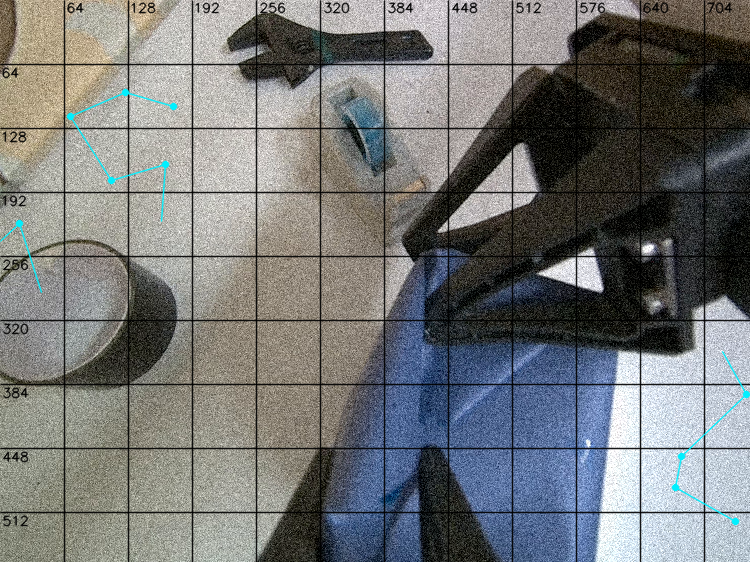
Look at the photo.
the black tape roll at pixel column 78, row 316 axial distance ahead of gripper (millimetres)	147
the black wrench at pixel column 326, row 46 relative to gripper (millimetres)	left: 48, up: 123, forward: 325
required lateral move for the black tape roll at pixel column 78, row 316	left
